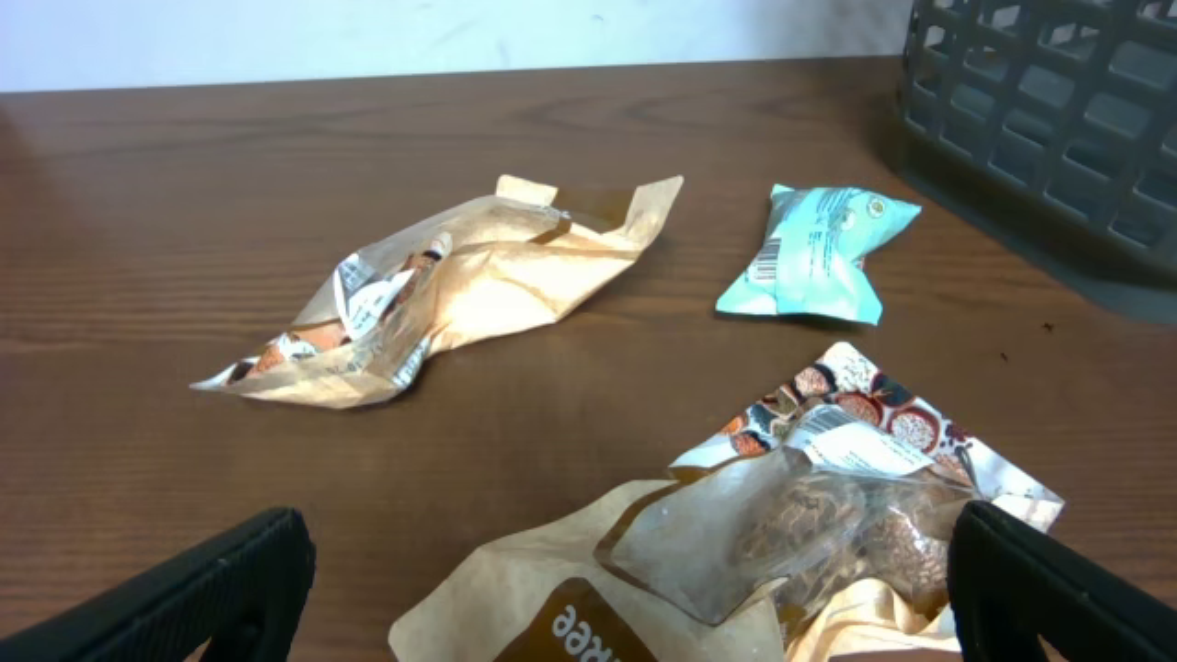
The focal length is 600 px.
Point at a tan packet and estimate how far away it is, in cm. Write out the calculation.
Position in the image: (480, 274)
Edges: (244, 394), (658, 182)
Size in pixels = √((658 − 244)² + (394 − 182)²) = 465 px
Physical size ≈ 21.9 cm
Distance = focal length × physical size ÷ size in pixels = 600 × 21.9 ÷ 465 = 28.3 cm
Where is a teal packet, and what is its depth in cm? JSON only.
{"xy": [832, 223], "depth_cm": 30.3}
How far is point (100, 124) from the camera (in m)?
0.508
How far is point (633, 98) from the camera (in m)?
0.513
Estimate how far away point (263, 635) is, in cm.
8.2
